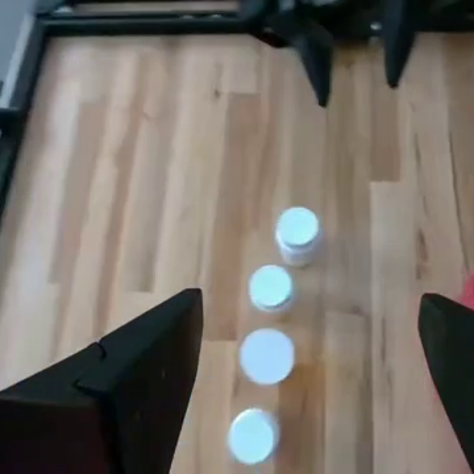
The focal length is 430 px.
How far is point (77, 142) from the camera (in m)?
0.506
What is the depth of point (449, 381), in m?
0.093
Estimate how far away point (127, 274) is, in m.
0.449
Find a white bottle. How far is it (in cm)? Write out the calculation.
Location: (298, 235)
Edge pixels: (275, 236), (321, 236)
Size in pixels = 321 - 275 = 46 px
True size ≈ 4.1 cm
Distance = focal length × true size / size in pixels = 430 × 4.1 / 46 = 38.3 cm
